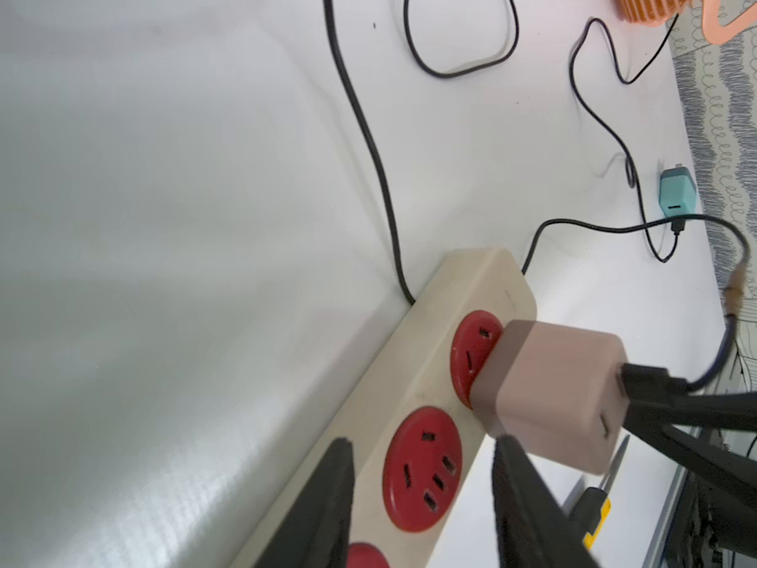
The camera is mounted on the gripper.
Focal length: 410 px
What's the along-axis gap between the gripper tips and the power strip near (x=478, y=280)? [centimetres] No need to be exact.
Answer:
8
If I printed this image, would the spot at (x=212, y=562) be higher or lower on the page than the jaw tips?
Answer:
lower
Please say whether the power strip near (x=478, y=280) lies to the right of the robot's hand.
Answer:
yes
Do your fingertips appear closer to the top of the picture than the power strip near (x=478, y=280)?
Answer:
no
